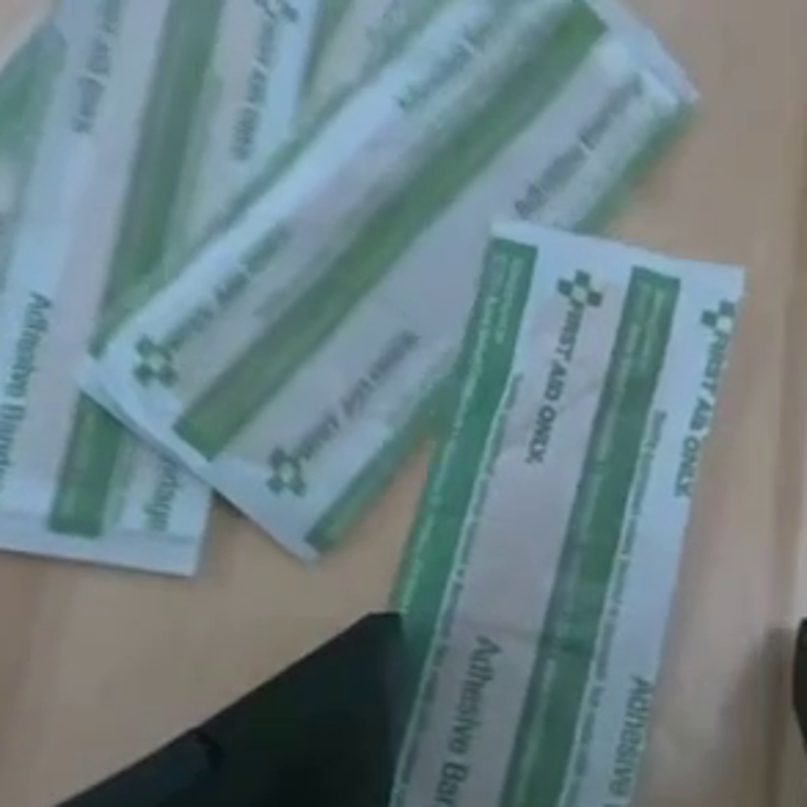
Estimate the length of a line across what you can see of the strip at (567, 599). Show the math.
Real span ≈ 3.3 cm
Edges: (412, 565), (667, 621)
Span in the image = sqrt((667 - 412)^2 + (621 - 565)^2) = 261 px
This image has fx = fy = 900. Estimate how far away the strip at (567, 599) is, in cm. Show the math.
Distance from the camera = focal length * real span / span in the image = 900 * 3.3 / 261 = 11.4 cm
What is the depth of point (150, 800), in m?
0.06
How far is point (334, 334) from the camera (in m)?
0.12
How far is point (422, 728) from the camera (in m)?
0.11
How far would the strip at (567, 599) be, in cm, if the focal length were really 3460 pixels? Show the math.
Distance from the camera = focal length * real span / span in the image = 3460 * 3.3 / 261 = 43.7 cm
